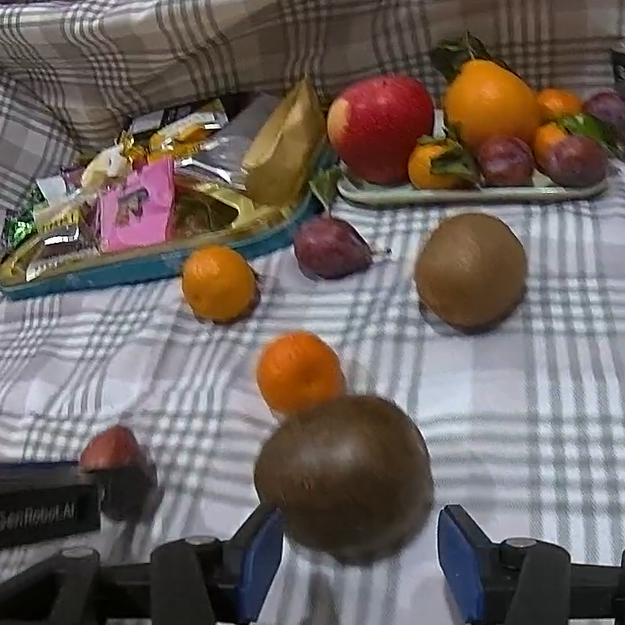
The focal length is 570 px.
[request] If a spotlight crossed the photo starting at the left edge, would it light the plum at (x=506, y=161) before or after lighting the centre?
[A] after
[B] before
[reply] [A] after
[request] If you crop this photo a little at a time from the top edge, which of the large round brown fruit at (x=472, y=264) or the plum gets cut off first?
[A] the large round brown fruit
[B] the plum
[reply] [B] the plum
[request] Reading the picture as a north-up map, is the large round brown fruit at (x=472, y=264) further north than the plum?
[A] no
[B] yes
[reply] [A] no
